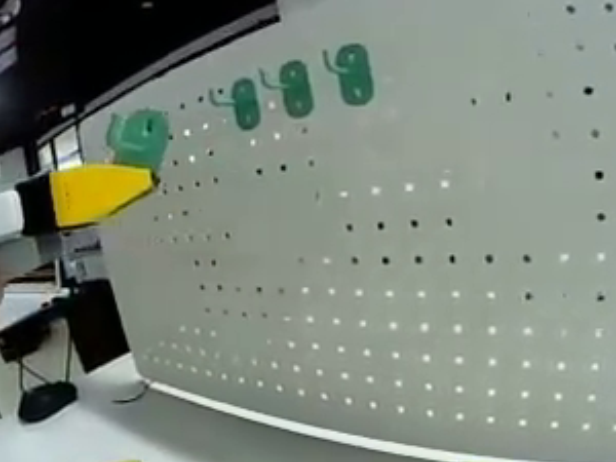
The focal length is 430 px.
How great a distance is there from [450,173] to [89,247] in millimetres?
3356

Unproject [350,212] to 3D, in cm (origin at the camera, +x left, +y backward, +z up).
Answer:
(-3.2, -32.4, 1.4)

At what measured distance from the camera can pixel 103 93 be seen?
14.776 ft

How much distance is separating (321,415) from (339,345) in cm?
8.5

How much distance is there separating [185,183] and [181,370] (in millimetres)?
234

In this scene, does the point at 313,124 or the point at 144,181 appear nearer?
the point at 144,181

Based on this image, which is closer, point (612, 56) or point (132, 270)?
point (612, 56)

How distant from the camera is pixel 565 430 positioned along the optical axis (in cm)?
25.9

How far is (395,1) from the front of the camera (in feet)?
0.871

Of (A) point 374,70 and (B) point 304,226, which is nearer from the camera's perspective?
(A) point 374,70

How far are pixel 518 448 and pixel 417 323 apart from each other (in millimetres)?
135

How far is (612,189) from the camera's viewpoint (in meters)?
0.218

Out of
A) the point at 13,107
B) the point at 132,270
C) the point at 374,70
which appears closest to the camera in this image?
the point at 374,70

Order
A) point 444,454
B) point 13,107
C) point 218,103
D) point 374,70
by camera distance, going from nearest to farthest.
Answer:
point 374,70 → point 444,454 → point 218,103 → point 13,107

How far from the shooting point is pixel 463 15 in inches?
9.62

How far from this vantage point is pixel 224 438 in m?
0.412

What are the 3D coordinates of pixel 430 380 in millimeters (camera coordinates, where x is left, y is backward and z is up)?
(-97, -316, -116)

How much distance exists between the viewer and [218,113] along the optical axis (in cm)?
37.1

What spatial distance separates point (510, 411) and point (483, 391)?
0.091ft

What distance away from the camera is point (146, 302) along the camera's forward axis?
504mm

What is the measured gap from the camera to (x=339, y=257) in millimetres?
337

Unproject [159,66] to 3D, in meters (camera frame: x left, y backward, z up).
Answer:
(1.541, -4.167, 1.758)

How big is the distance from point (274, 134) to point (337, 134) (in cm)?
5.7
